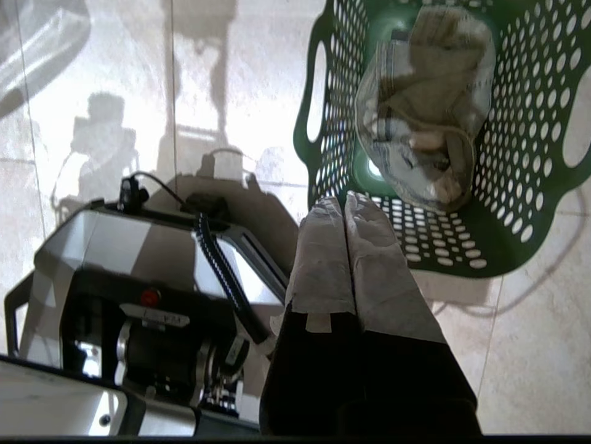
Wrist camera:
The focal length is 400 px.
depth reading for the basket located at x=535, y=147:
46 cm
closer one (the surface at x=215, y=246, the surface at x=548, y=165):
The surface at x=548, y=165
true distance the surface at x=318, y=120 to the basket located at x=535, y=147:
27 cm
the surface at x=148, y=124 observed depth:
80 cm
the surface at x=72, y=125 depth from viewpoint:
83 cm
